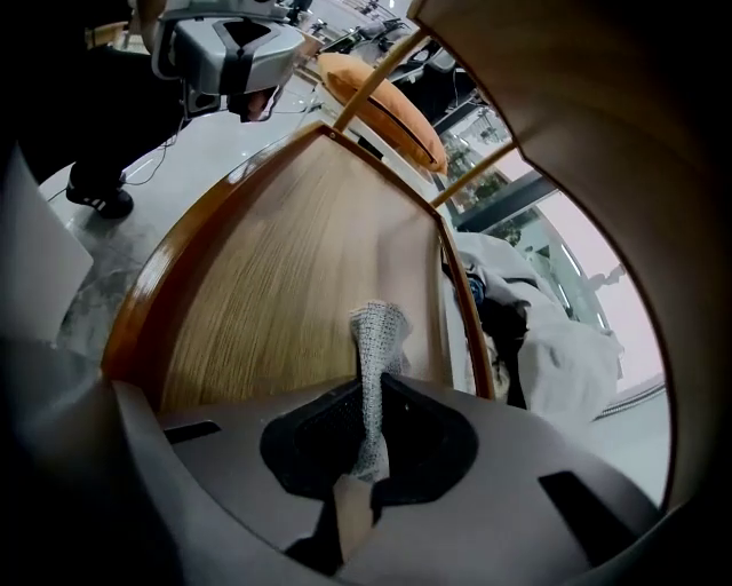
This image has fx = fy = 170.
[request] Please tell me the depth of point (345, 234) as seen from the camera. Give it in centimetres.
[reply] 15.4 cm
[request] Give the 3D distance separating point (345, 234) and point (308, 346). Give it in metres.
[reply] 0.104 m
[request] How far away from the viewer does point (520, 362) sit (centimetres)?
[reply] 23.7 cm
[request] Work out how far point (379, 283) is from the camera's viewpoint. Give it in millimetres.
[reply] 161 mm
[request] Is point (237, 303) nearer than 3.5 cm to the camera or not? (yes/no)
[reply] no
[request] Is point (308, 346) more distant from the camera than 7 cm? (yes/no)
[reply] yes
